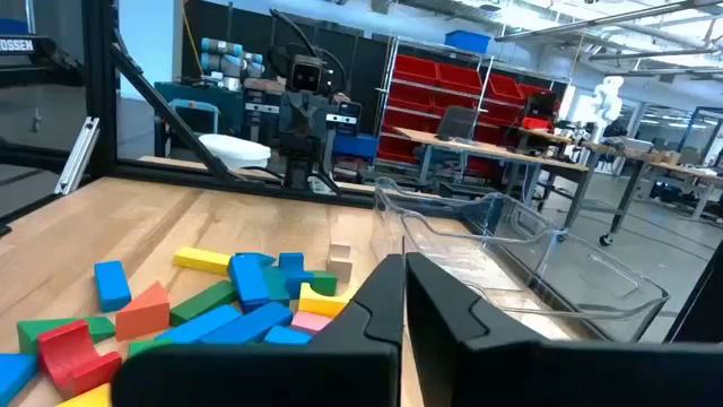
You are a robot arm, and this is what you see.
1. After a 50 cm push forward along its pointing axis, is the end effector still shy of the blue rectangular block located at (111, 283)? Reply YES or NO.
NO.
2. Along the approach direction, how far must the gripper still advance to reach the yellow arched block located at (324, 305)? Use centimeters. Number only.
22.8
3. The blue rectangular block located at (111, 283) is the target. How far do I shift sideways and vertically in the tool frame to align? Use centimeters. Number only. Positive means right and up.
-26.9, -14.9
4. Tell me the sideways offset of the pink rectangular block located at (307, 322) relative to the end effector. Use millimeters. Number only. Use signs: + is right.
-68
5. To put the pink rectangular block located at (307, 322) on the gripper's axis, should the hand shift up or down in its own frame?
down
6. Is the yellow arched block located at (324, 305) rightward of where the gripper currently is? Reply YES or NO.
NO.
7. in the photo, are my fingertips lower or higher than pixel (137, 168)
Lower.
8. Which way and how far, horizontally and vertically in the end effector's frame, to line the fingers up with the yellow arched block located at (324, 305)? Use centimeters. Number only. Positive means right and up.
-5.4, -17.9
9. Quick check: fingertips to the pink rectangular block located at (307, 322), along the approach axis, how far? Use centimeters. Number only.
20.6
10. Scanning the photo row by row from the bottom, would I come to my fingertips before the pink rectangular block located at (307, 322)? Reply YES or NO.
NO.
